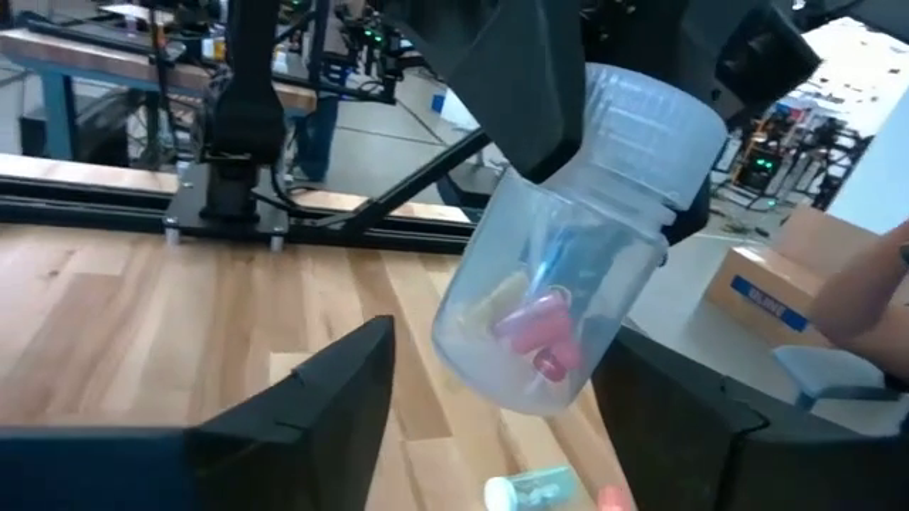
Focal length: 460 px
Input: Assuming the white cap at pixel (500, 487) and the bottle at pixel (565, 249) were identical in real size, which would cover more pixels, the bottle at pixel (565, 249) or the white cap at pixel (500, 487)?
Output: the bottle
Input: Would the bottle at pixel (565, 249) need a longer hook than the white cap at pixel (500, 487) to pull it in to the camera?
Output: no
